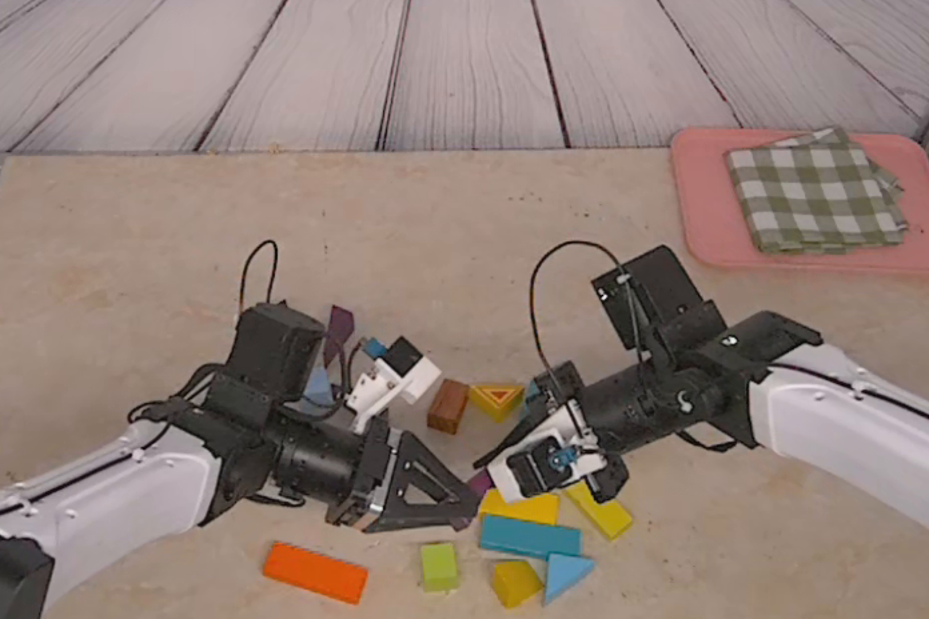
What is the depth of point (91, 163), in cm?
124.7
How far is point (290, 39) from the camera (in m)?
1.151
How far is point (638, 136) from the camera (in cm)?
125.8
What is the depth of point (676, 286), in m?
0.706
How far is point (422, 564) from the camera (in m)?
0.877
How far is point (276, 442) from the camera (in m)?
0.718
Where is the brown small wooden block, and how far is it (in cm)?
(447, 410), 99.5 cm
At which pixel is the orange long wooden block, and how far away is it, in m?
(286, 564), 0.915 m
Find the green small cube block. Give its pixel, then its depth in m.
(439, 564), 0.880 m
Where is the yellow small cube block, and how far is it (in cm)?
(515, 583), 87.4 cm
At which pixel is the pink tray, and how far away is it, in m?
(708, 192), 1.199 m
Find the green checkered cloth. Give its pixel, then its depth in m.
(810, 191), 1.180 m
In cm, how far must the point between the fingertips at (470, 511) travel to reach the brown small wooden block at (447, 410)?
22.6
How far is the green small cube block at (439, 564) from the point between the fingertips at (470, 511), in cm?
13.4
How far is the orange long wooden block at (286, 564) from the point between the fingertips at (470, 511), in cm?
23.0
